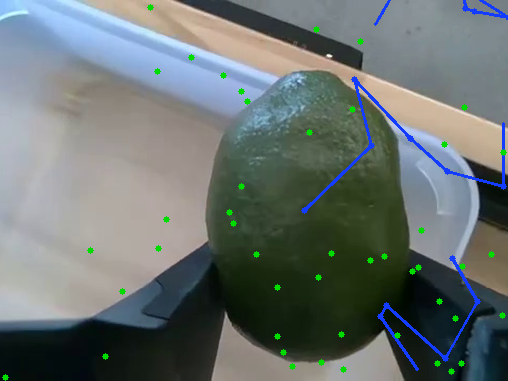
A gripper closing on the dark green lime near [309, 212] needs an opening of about 5 cm.
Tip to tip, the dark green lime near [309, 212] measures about 7 cm.
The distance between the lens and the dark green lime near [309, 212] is 7 cm.
